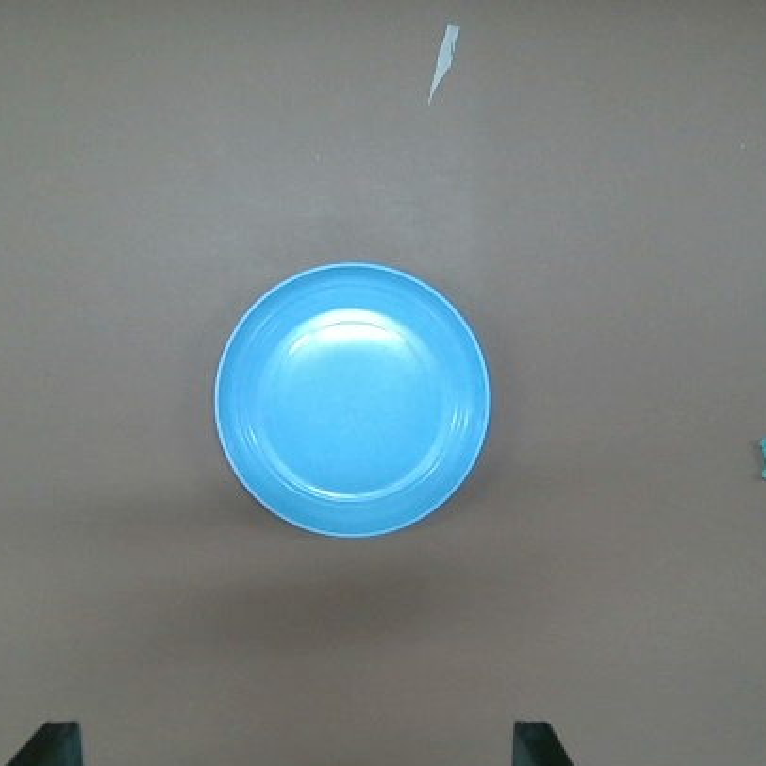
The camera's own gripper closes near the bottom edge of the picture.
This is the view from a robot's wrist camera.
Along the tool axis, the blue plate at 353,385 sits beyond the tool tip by 15.1 in.
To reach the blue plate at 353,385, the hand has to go right.
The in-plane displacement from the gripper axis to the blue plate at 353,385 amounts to 0.6 in to the right and 3.3 in up.
